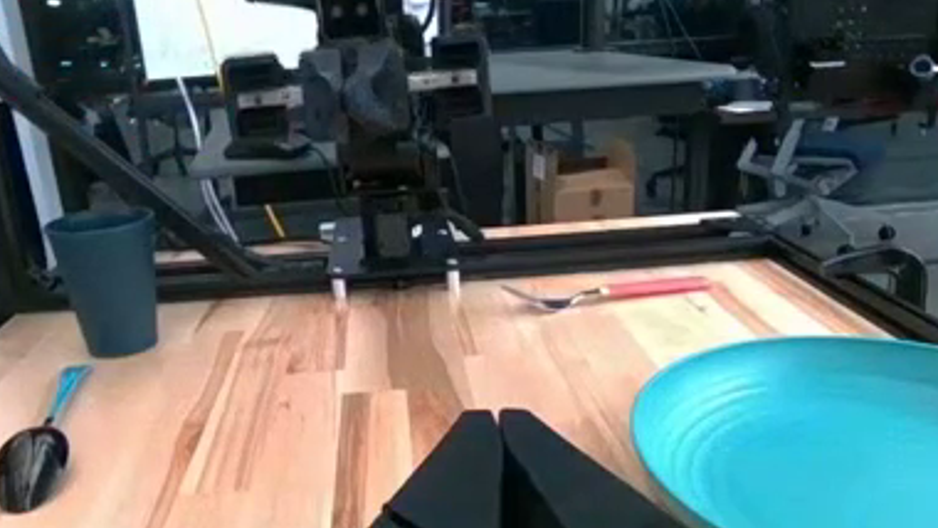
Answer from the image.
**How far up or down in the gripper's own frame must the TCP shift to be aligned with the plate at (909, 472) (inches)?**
Down: 7.1 in.

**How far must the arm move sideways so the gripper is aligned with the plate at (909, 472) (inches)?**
Right: 9.8 in.

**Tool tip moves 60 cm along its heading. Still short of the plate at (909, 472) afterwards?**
No.

